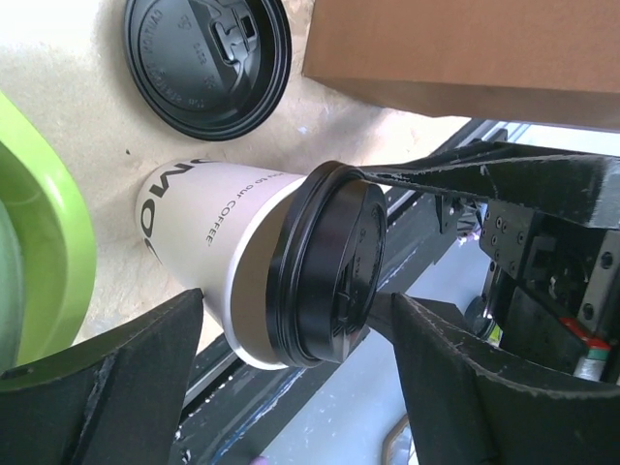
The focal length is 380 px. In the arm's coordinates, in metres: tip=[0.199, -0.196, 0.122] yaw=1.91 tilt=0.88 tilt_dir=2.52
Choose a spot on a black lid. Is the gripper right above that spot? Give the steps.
Black lid: at (209, 60)
Spot straight below the gripper: (295, 298)
Gap right in the picture ~ 0.033 m (measured in the arm's xy plane; from this camera angle, the point appears left of the landing spot)
Gap up in the picture ~ 0.089 m
Picture right, in the arm's axes = (cos(yaw), sin(yaw)) = (cos(1.91), sin(1.91)) = (-0.333, 0.943)
Picture up, in the arm's axes = (-sin(yaw), cos(yaw)) = (-0.943, -0.333)
Move = gap right * picture right + gap up * picture up = 0.033 * (-0.333, 0.943) + 0.089 * (-0.943, -0.333) = (-0.095, 0.001) m
Goal = tip + move = (0.199, -0.196) + (-0.095, 0.001) = (0.104, -0.195) m
Length of the move = sqrt((-0.095)**2 + 0.001**2) = 0.095 m
Lined up (within 0.02 m)? 0.095 >= 0.02, so no
